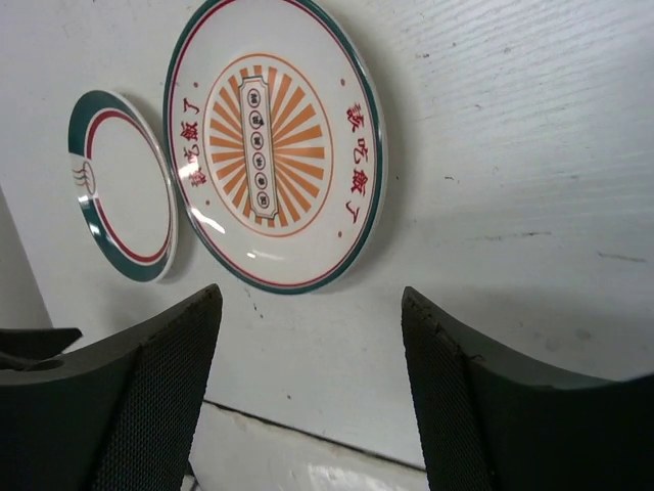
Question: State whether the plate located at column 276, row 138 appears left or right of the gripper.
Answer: Left.

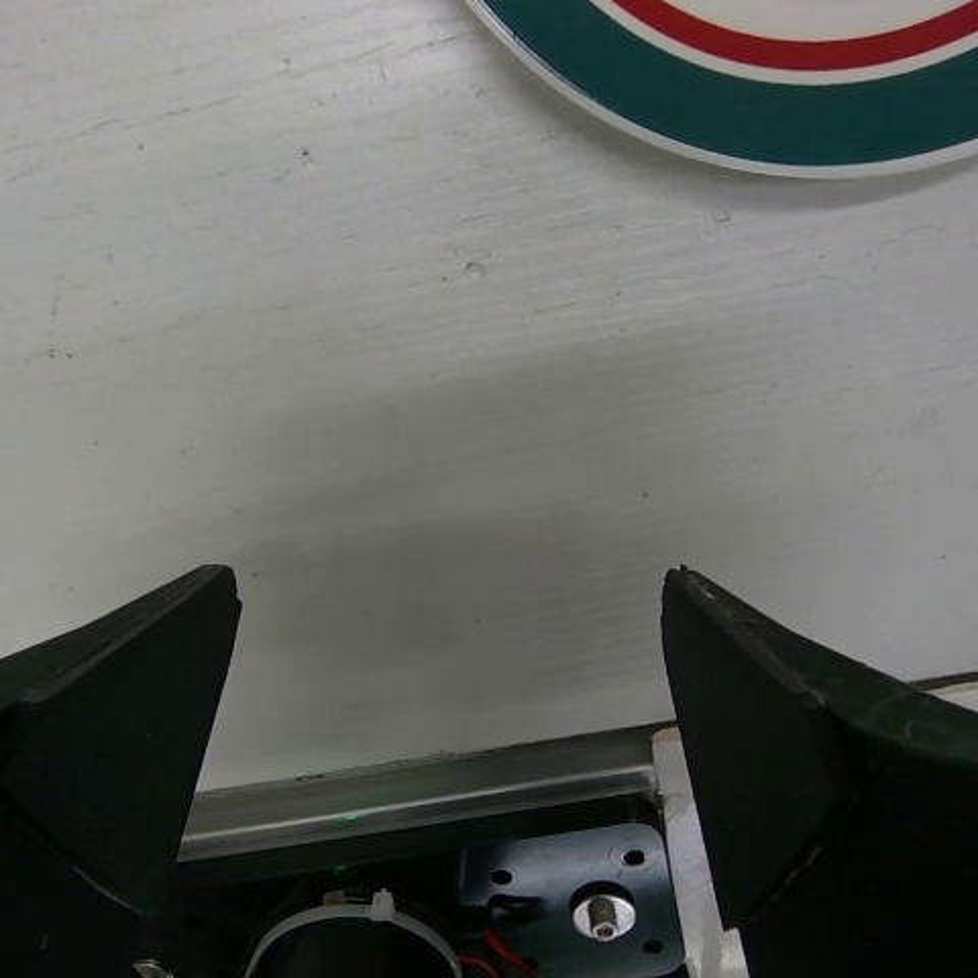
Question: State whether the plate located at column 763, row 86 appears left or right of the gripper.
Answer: Right.

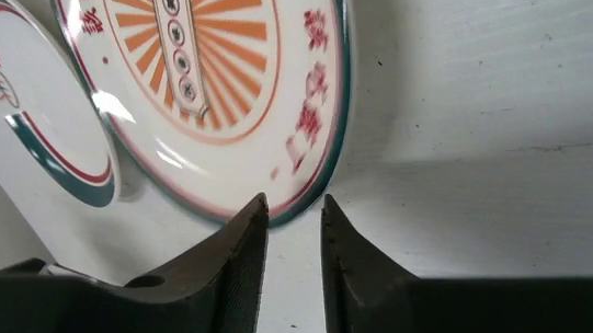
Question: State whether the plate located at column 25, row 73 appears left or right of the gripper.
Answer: Left.

